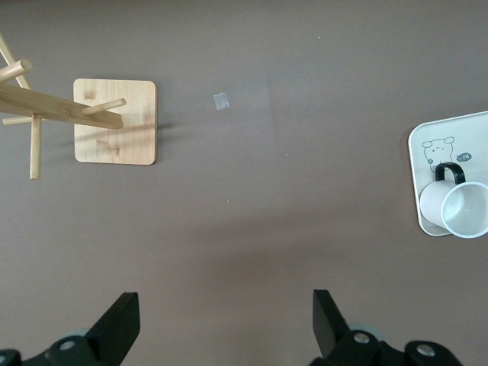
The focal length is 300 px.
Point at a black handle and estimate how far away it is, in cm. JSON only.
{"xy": [456, 169], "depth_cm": 49.9}
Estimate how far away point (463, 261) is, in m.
0.582
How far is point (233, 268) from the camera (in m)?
0.602
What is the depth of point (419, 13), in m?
0.535
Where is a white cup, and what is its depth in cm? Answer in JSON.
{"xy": [454, 205], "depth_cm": 56.8}
